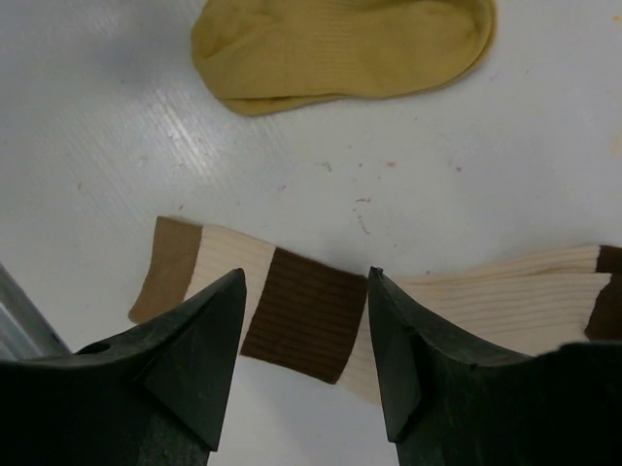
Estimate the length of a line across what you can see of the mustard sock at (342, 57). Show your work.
Physical size: about 15.9 cm
Opposite edges: (191, 57), (481, 57)
Size in pixels = 481 - 191 = 290 px
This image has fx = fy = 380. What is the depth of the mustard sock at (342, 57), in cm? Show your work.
Depth = focal length * physical size / size in pixels = 380 * 15.9 / 290 = 20.8 cm
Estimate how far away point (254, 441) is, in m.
0.272
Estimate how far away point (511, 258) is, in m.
0.243
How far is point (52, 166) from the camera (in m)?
0.236
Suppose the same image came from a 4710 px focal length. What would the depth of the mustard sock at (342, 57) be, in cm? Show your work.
Depth = focal length * physical size / size in pixels = 4710 * 15.9 / 290 = 258.2 cm
